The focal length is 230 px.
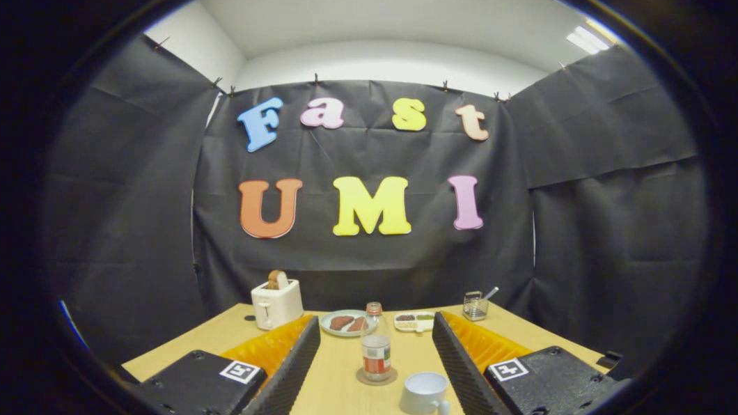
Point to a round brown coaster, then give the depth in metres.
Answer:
(392,377), 0.373 metres

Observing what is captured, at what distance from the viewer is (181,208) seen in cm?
80.1

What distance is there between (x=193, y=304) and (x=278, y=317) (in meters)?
0.570

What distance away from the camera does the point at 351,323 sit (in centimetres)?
66.7

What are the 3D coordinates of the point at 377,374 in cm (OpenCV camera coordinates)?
(1.4, 40.9, 36.5)

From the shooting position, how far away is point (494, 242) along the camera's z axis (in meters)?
1.033

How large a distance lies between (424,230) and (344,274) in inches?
16.51

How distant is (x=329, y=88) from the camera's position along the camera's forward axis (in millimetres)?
1170

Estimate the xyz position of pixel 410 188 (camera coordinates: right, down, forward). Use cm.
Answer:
(19.3, -10.5, 105.9)

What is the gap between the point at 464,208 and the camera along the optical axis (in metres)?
1.051

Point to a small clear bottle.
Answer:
(376, 345)

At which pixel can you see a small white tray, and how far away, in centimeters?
[414,322], 67.9 centimeters

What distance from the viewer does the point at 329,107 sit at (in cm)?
113.5

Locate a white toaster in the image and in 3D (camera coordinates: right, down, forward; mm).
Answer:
[277, 302], at (-284, 324, 599)

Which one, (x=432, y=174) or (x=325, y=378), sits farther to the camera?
(x=432, y=174)

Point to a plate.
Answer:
[342,333]

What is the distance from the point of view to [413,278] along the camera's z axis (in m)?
0.947

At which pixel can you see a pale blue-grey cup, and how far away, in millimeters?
(425,393), 217 millimeters

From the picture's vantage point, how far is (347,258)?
0.940 meters

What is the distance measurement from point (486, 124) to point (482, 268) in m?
0.979

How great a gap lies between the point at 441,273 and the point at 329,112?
1096 mm

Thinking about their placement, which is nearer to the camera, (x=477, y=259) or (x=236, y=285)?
(x=236, y=285)

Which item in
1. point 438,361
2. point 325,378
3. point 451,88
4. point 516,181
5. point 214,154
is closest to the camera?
point 325,378
